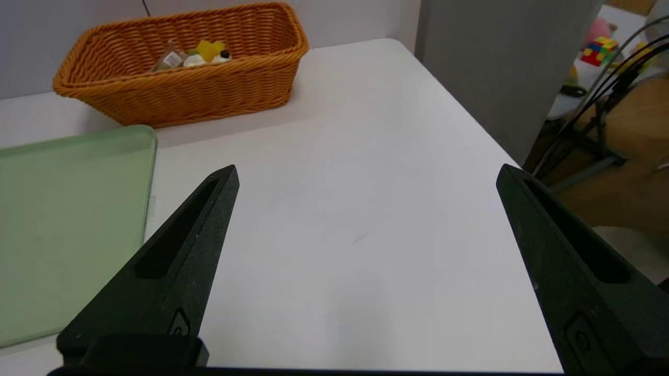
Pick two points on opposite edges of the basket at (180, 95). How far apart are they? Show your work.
True size ≈ 27.8 cm
Edge pixels: (53, 86), (306, 51)
Size in pixels = √((306 - 53)² + (86 - 51)²) = 255 px
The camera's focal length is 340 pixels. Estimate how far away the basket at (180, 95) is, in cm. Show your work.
Depth = focal length · true size / size in pixels = 340 · 27.8 / 255 = 37.1 cm
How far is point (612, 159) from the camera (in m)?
1.416
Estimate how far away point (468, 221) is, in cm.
32.2
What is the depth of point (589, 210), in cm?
133.3
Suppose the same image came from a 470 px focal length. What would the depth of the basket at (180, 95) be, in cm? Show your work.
Depth = focal length · true size / size in pixels = 470 · 27.8 / 255 = 51.2 cm
